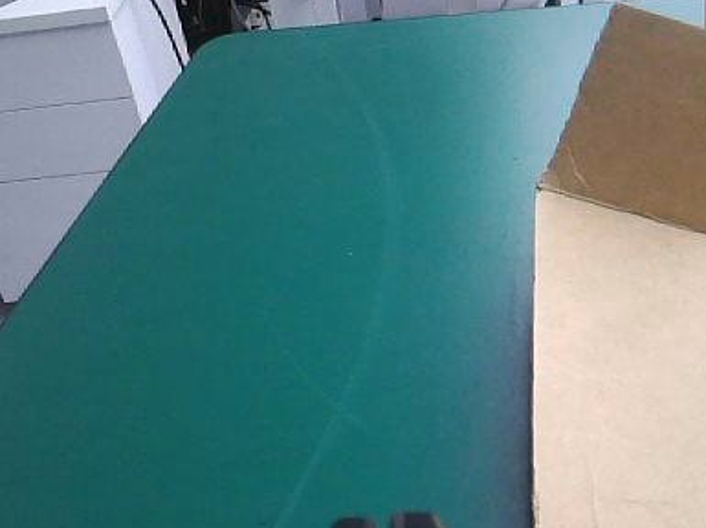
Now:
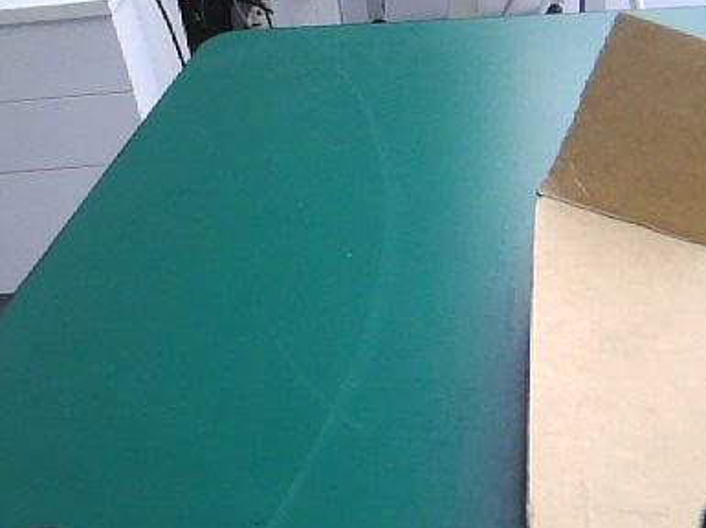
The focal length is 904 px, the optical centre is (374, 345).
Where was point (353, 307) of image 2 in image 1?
[355, 305]
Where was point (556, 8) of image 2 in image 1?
[555, 1]
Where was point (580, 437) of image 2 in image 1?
[585, 429]
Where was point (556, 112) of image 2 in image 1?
[554, 105]
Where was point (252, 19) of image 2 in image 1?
[250, 21]
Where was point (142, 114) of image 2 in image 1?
[141, 119]
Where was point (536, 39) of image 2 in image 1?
[534, 32]
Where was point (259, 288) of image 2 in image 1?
[261, 289]
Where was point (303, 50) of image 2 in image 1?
[300, 50]
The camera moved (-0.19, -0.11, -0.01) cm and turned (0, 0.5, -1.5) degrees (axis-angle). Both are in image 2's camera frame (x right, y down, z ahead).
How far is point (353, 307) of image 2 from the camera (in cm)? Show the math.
In image 1: (355, 305)
Lens distortion: small
Corrected for the turn = (355, 305) rotated by (0, -0.5, 1.5) degrees = (348, 304)
Parallax in x = 348 - 353 = -5 px, too small to triangulate
Estimated depth: about 45.5 cm
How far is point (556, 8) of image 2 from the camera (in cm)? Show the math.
In image 1: (555, 1)
Lens distortion: small
Corrected for the turn = (555, 1) rotated by (0, -0.5, 1.5) degrees = (556, 6)
Parallax in y = 6 - 8 = -2 px, too small to triangulate
Estimated depth: about 239.4 cm
